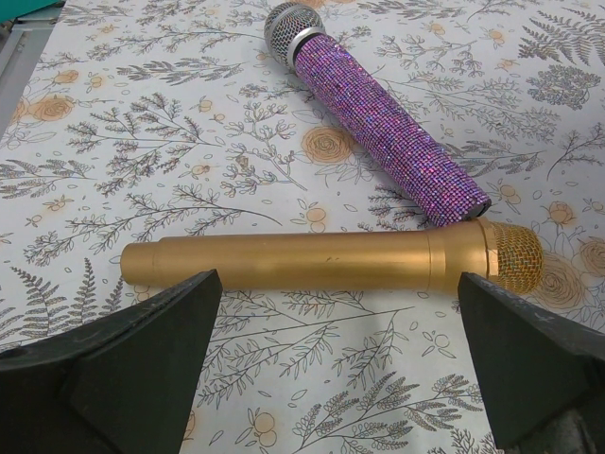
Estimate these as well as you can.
Q: Suppose a half-photo thumbnail must exclude the gold microphone near column 417, row 260. Which half, right or left, should it show?
A: left
Q: Measuring distance in pixels from the image's bottom edge, which of the gold microphone near column 417, row 260 or the purple glitter microphone near column 401, row 146 is closer?
A: the gold microphone
